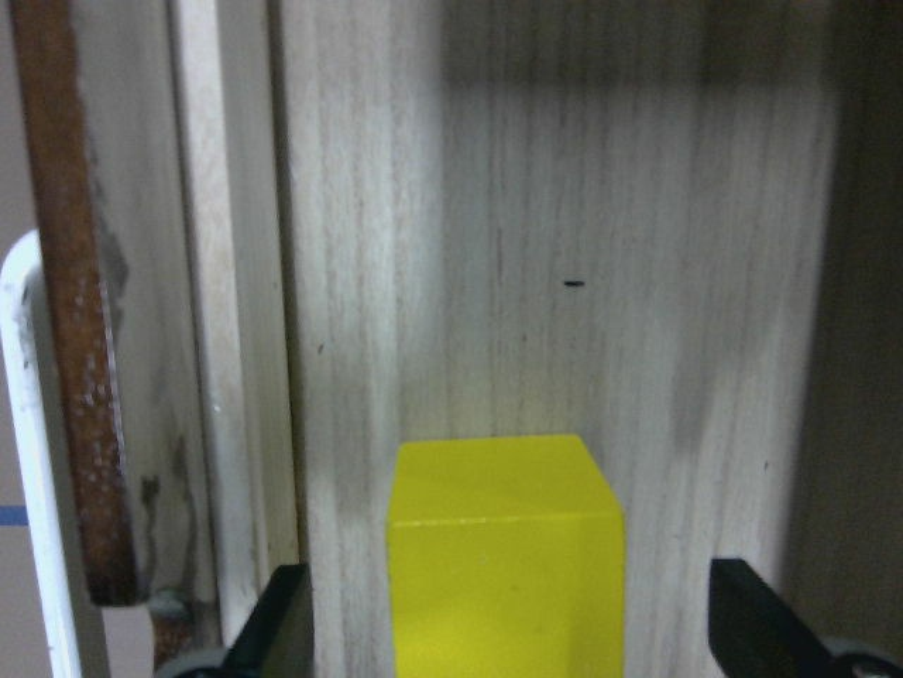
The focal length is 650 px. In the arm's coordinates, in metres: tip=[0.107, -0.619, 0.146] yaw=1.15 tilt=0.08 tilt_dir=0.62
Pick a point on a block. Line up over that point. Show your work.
Block: at (507, 558)
Going straight down, the gripper lands at: (506, 576)
Error right in the image: about -0.003 m
Error up in the image: about 0.017 m
Image right, in the arm's axes = (cos(yaw), sin(yaw)) = (cos(1.15), sin(1.15)) = (0.408, 0.913)
Image up, in the arm's axes = (-sin(yaw), cos(yaw)) = (-0.913, 0.408)
Move = error right * image right + error up * image up = -0.003 * (0.408, 0.913) + 0.017 * (-0.913, 0.408) = (-0.017, 0.004) m
New position = tip + move = (0.107, -0.619) + (-0.017, 0.004) = (0.090, -0.615) m
Length of the move = sqrt((-0.017)^2 + 0.004^2) = 0.017 m
Lined up before the move (within 0.02 m)? 0.017 < 0.02, so yes
